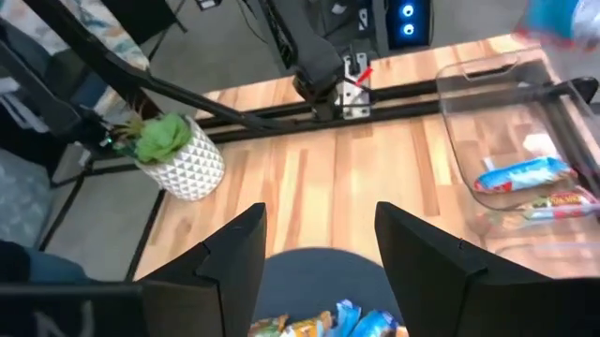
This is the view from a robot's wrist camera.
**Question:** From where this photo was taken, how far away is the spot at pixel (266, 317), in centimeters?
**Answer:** 44.2

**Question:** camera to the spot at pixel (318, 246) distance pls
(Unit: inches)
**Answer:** 19.1

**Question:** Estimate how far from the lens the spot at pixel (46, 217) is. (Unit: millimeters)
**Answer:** 2084

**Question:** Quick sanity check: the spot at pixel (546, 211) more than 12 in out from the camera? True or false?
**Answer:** True

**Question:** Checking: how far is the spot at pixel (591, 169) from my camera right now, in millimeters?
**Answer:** 407

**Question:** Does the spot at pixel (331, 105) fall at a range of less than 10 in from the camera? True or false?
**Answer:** False

